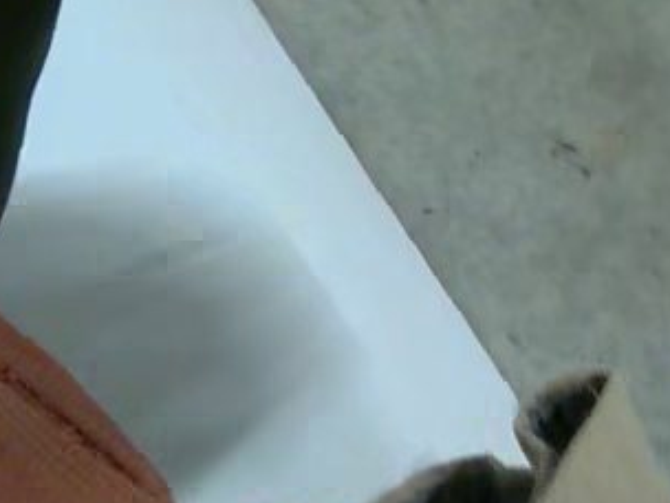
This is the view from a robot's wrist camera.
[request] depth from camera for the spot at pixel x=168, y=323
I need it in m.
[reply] That's 0.251m.
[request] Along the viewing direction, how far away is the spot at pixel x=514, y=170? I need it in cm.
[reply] Its depth is about 50.5cm.
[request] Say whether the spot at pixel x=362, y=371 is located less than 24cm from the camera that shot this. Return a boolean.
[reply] False
